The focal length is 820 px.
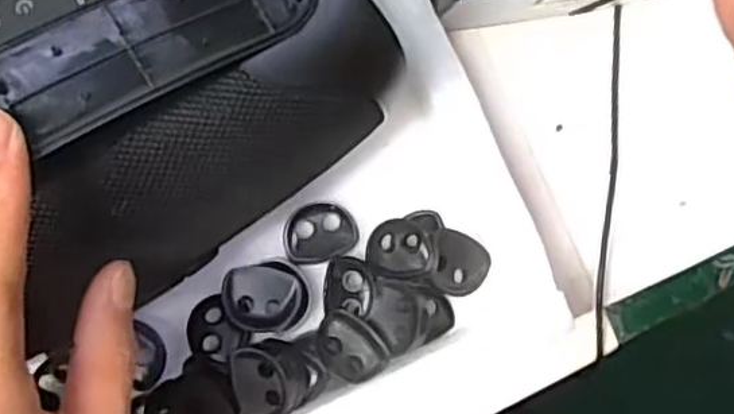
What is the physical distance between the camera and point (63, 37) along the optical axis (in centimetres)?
24.0

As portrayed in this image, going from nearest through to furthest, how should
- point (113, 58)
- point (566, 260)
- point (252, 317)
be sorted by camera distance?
point (113, 58)
point (252, 317)
point (566, 260)

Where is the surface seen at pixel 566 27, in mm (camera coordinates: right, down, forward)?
(106, -95, 439)

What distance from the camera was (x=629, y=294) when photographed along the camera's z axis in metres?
0.442

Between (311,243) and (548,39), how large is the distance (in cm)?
17.0

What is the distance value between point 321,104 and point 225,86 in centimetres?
4.0

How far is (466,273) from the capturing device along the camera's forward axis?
404mm

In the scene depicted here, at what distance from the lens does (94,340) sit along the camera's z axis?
26.7 cm

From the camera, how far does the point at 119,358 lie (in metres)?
0.271

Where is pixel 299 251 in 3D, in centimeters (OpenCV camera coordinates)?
(-3.3, 2.2, 39.5)

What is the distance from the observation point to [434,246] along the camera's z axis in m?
0.386

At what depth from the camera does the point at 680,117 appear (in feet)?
1.471

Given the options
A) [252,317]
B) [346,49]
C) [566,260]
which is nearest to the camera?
[346,49]

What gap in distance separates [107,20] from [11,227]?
0.069m

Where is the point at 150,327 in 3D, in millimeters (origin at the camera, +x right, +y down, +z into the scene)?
(-104, 57, 388)

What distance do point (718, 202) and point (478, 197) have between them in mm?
142

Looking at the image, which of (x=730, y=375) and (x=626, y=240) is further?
(x=730, y=375)

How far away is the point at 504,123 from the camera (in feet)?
1.442

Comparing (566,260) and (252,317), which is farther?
(566,260)

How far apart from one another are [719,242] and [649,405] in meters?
0.200

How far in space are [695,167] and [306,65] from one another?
259mm

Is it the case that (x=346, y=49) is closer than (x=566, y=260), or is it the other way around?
(x=346, y=49)

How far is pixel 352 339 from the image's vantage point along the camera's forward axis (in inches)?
15.09
